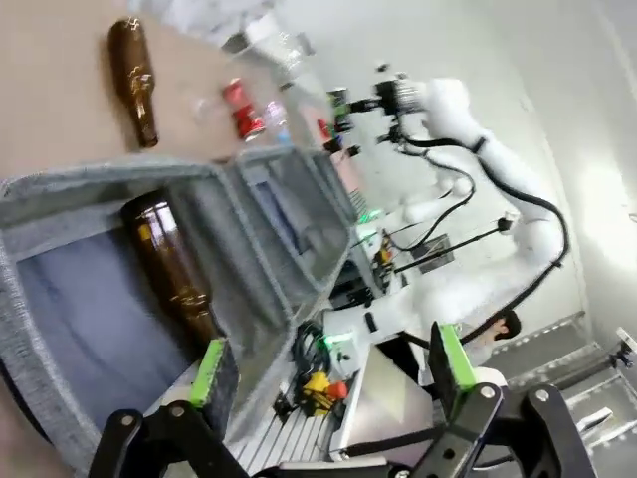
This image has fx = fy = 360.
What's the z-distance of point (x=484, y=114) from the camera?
278.2cm
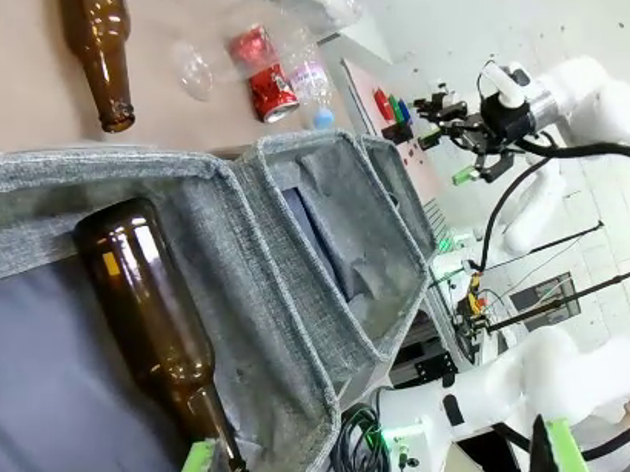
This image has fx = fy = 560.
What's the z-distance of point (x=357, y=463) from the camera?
81.6cm
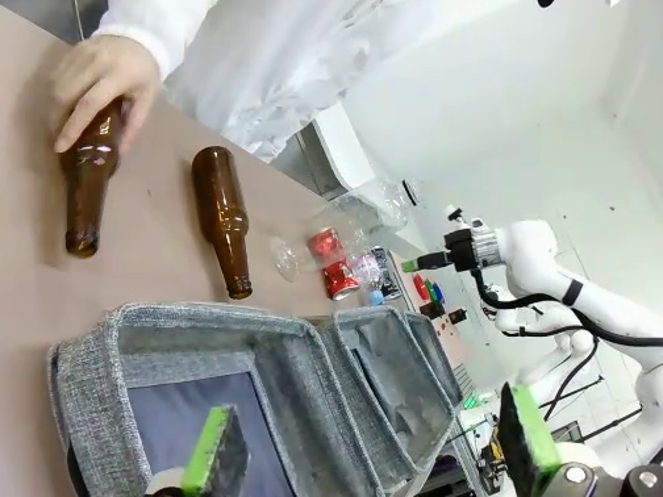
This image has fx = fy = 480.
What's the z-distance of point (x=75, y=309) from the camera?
31.3cm
